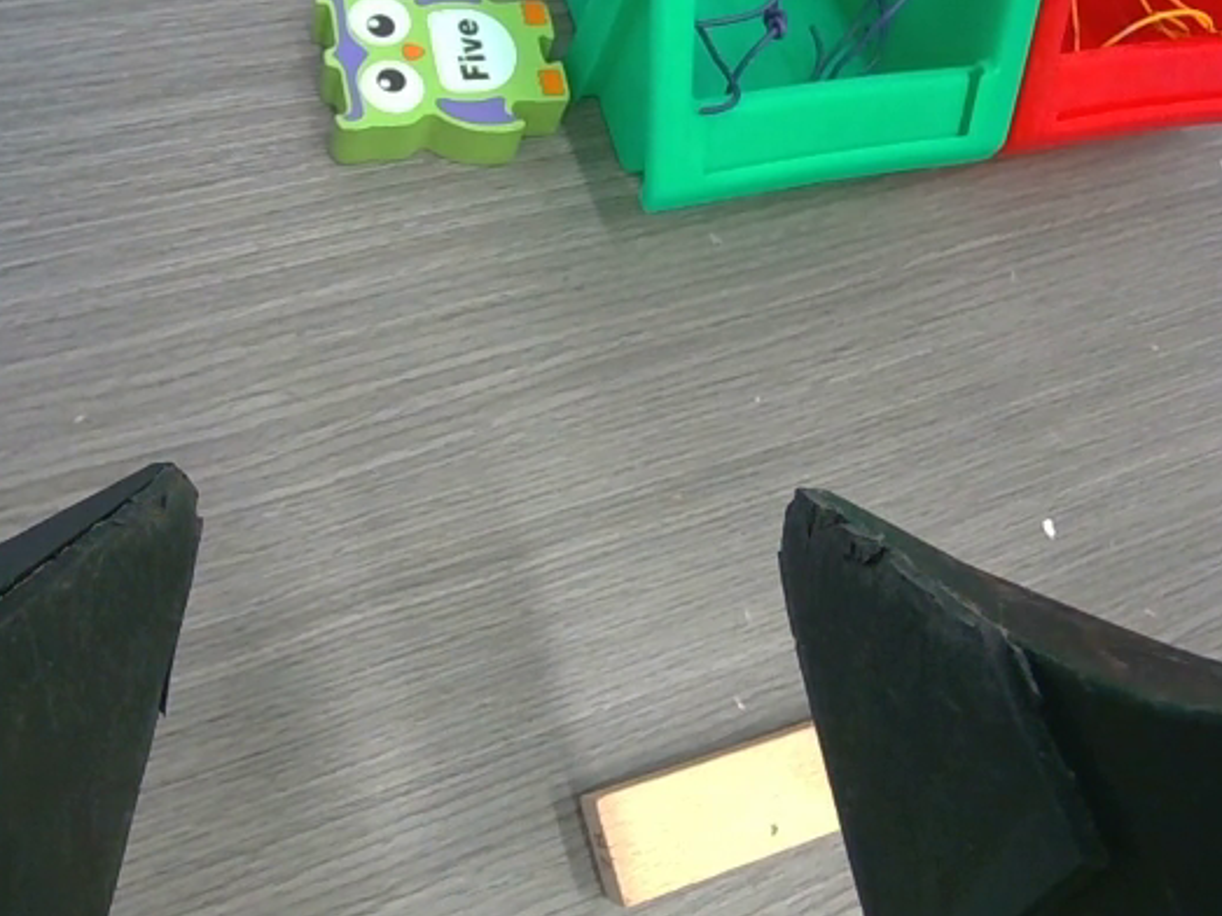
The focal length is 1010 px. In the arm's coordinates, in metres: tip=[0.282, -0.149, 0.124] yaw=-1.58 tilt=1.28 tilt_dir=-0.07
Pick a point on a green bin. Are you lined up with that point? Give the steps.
Green bin: pixel (903, 115)
Going straight down, the gripper lands at: (407, 635)
Error right in the picture ~ 0.134 m
Error up in the picture ~ 0.144 m
Picture right, in the arm's axes = (cos(yaw), sin(yaw)) = (cos(-1.58), sin(-1.58)) = (-0.009, -1.000)
Picture up, in the arm's axes = (-sin(yaw), cos(yaw)) = (1.000, -0.009)
Move = error right * picture right + error up * picture up = 0.134 * (-0.009, -1.000) + 0.144 * (1.000, -0.009) = (0.143, -0.135) m
New position = tip + move = (0.282, -0.149) + (0.143, -0.135) = (0.425, -0.284) m
Distance to move = sqrt(0.143**2 + (-0.135)**2) = 0.197 m
Lined up (within 0.02 m)? 0.197 >= 0.02, so no
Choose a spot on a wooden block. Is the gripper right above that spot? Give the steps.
Wooden block: pixel (716, 814)
Going straight down, the gripper lands at: (407, 635)
Error right in the picture ~ 0.073 m
Error up in the picture ~ -0.041 m
Picture right, in the arm's axes = (cos(yaw), sin(yaw)) = (cos(-1.58), sin(-1.58)) = (-0.009, -1.000)
Picture up, in the arm's axes = (-sin(yaw), cos(yaw)) = (1.000, -0.009)
Move = error right * picture right + error up * picture up = 0.073 * (-0.009, -1.000) + (-0.041) * (1.000, -0.009) = (-0.042, -0.073) m
New position = tip + move = (0.282, -0.149) + (-0.042, -0.073) = (0.240, -0.222) m
Distance to move = sqrt((-0.042)**2 + (-0.073)**2) = 0.084 m
Lined up (within 0.02 m)? 0.084 >= 0.02, so no
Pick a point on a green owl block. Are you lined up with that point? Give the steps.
Green owl block: pixel (442, 78)
Going straight down, the gripper lands at: (407, 635)
Error right in the picture ~ 0.003 m
Error up in the picture ~ 0.152 m
Picture right, in the arm's axes = (cos(yaw), sin(yaw)) = (cos(-1.58), sin(-1.58)) = (-0.009, -1.000)
Picture up, in the arm's axes = (-sin(yaw), cos(yaw)) = (1.000, -0.009)
Move = error right * picture right + error up * picture up = 0.003 * (-0.009, -1.000) + 0.152 * (1.000, -0.009) = (0.152, -0.004) m
New position = tip + move = (0.282, -0.149) + (0.152, -0.004) = (0.434, -0.153) m
Distance to move = sqrt(0.152**2 + (-0.004)**2) = 0.152 m
Lined up (within 0.02 m)? 0.152 >= 0.02, so no
